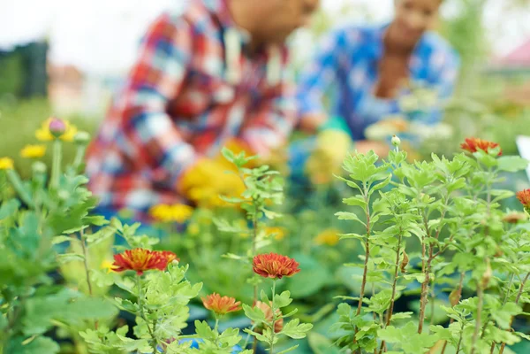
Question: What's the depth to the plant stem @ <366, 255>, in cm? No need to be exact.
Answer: Roughly 78 centimeters

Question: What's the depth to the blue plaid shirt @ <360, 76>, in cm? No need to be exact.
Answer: Roughly 212 centimeters

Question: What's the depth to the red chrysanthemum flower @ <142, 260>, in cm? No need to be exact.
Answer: Roughly 72 centimeters

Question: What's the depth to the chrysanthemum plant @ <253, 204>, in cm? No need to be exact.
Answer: Roughly 82 centimeters

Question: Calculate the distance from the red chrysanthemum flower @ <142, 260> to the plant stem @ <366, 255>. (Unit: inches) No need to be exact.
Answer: Roughly 9 inches

